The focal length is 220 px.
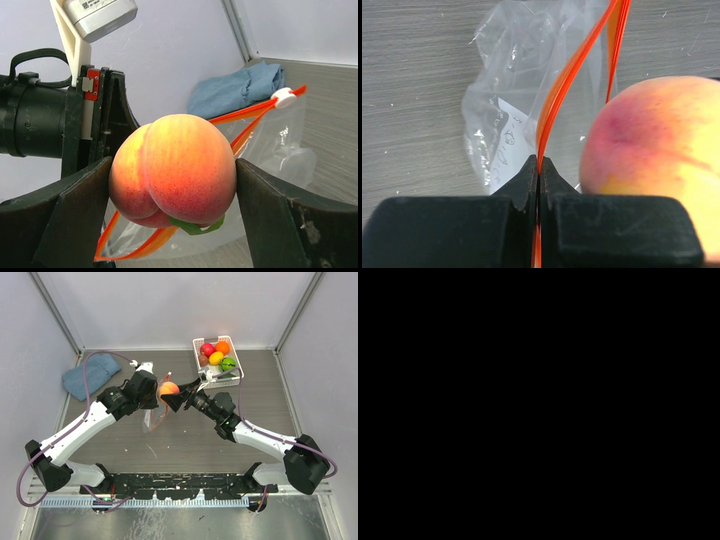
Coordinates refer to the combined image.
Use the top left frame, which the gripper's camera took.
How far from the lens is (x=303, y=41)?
0.607 meters

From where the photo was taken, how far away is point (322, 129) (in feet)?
1.438

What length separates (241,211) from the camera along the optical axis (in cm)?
13.3

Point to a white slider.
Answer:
[284,98]

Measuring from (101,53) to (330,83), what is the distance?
596 mm

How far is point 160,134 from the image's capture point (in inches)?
4.68

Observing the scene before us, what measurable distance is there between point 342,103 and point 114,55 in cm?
58.1

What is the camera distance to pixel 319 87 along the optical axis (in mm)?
523

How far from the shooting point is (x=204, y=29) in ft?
2.370

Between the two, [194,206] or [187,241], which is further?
[187,241]

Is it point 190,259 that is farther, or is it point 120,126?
point 190,259

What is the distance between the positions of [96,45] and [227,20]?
44.5 cm

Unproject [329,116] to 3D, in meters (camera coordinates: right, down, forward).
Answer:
(0.320, -0.042, 0.452)

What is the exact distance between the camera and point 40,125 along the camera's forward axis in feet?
0.500

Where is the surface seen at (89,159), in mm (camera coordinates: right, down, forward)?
(-64, 17, 162)

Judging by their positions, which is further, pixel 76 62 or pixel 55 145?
pixel 55 145

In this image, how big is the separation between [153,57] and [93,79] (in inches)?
22.89

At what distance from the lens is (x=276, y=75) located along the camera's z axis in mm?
597
